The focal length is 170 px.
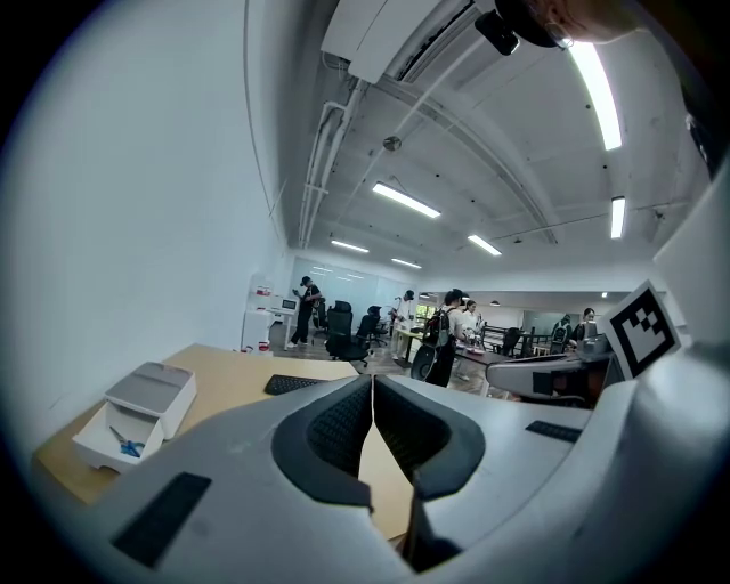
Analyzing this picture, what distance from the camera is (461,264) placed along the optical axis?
4.781m

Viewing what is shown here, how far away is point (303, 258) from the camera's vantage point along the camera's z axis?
458.8cm

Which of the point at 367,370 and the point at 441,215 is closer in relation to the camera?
the point at 367,370

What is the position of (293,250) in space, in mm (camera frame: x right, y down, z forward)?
(-2060, -1142, 4525)

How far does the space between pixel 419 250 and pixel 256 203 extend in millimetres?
4942

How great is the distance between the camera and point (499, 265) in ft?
13.323

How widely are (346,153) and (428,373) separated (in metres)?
3.339

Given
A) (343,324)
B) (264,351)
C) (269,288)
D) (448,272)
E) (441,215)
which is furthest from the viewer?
(448,272)

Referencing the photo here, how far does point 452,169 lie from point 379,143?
1.240 meters

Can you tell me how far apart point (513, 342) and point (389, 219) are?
428.4cm

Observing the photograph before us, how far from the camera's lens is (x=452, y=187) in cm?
270.9

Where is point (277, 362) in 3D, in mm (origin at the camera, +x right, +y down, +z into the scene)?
(-501, 398, 859)

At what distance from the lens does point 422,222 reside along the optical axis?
13.846ft

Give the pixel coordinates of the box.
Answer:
(136, 418)

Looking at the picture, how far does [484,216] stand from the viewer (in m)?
3.237

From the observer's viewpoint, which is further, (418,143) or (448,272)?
(448,272)

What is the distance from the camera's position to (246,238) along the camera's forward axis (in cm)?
138.5

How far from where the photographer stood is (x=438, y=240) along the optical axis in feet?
16.131
